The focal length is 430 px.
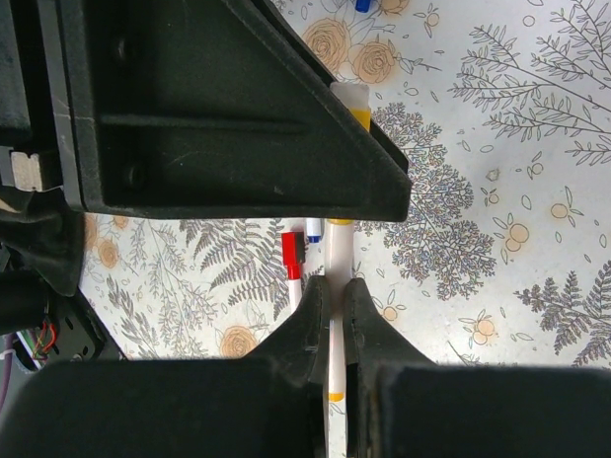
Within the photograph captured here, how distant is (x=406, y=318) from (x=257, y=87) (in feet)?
0.672

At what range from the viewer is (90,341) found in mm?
435

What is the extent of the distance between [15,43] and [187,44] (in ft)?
0.117

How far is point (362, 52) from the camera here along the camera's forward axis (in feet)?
0.920

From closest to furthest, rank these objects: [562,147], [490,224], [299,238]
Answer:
[562,147] → [490,224] → [299,238]

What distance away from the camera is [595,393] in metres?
0.031

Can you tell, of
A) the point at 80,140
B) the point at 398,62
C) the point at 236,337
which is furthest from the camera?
the point at 236,337

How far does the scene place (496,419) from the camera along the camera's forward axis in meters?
0.030

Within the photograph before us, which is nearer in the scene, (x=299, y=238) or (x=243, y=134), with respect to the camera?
(x=243, y=134)

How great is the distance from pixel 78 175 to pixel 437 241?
207mm

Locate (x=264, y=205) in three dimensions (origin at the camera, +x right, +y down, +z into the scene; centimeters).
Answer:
(-1.1, -0.6, 11.6)

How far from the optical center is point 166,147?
0.376ft

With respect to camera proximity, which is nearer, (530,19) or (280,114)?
(280,114)

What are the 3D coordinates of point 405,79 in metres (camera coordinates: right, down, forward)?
(0.063, -0.095, 0.266)

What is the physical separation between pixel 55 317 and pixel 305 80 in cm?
45.5

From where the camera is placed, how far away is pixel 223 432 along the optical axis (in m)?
0.032

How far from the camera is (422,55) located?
0.260 m

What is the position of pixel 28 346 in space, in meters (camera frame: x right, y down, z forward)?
(-0.316, 0.135, 0.511)

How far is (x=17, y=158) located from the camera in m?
0.103

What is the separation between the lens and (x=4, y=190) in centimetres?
37.9

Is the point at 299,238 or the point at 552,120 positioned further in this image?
the point at 299,238

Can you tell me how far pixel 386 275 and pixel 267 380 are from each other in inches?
9.84

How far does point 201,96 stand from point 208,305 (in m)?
0.277
